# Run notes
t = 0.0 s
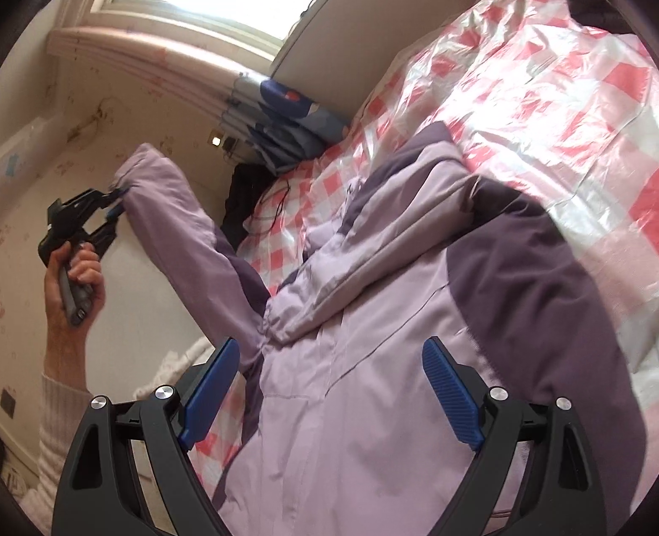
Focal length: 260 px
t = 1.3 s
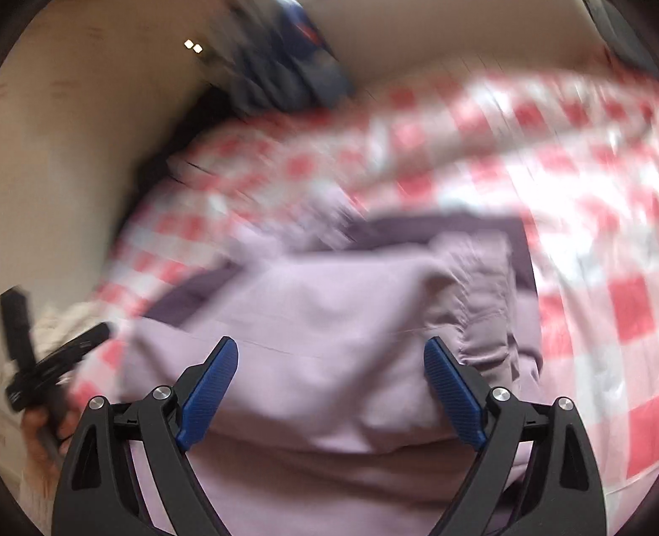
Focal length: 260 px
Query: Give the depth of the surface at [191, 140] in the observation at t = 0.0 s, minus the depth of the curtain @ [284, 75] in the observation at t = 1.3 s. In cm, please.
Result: 48.7 centimeters.
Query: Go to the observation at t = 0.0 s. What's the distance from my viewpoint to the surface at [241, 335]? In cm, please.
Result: Roughly 45.3 centimeters.
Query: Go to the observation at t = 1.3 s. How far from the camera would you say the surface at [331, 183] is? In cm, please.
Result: Roughly 43.2 centimeters.
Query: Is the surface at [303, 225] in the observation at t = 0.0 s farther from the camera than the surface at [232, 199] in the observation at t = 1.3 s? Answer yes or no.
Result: Yes.
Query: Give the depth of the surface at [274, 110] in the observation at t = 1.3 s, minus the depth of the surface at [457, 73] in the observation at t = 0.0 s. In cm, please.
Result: 27.0 centimeters.
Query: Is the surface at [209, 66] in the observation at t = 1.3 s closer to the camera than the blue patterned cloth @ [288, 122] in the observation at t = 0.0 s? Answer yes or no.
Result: Yes.
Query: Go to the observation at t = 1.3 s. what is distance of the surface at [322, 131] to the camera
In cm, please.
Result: Roughly 51.8 centimeters.
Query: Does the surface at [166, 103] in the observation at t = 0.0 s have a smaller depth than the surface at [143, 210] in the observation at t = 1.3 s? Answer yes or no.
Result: No.
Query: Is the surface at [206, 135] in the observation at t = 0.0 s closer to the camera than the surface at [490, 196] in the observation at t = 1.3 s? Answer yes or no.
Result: No.
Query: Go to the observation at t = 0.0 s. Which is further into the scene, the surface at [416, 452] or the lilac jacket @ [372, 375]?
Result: The lilac jacket @ [372, 375].
